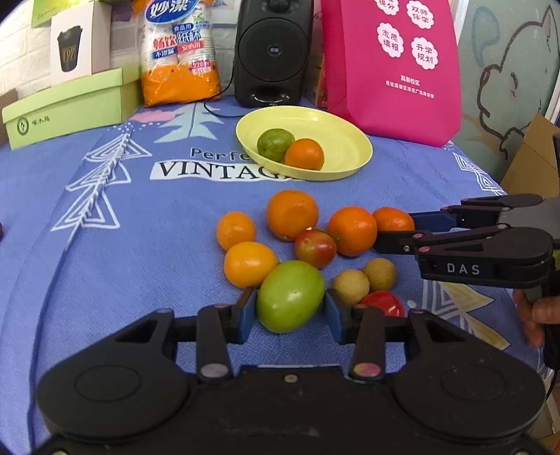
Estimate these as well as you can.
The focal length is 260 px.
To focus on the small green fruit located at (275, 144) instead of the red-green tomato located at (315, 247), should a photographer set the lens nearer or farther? farther
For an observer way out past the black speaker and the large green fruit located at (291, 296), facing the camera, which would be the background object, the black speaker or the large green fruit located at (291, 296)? the large green fruit
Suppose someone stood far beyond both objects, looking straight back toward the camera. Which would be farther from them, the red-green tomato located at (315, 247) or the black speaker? the red-green tomato
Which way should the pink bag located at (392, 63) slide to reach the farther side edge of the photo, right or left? left
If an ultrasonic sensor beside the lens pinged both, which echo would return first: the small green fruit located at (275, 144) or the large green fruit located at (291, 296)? the large green fruit
